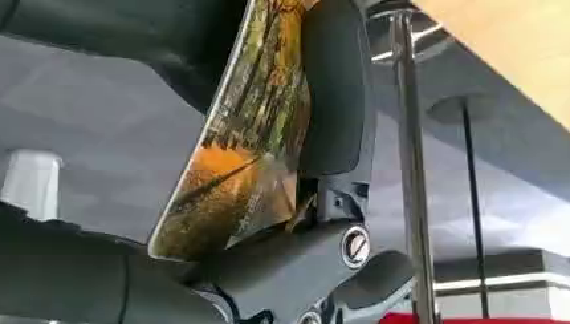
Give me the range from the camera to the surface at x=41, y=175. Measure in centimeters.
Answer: 276.4
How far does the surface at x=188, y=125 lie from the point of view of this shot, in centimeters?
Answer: 252.8
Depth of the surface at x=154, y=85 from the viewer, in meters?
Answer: 2.189
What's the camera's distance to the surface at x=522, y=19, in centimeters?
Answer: 33.9
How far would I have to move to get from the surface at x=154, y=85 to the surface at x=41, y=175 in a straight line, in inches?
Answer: 37.3
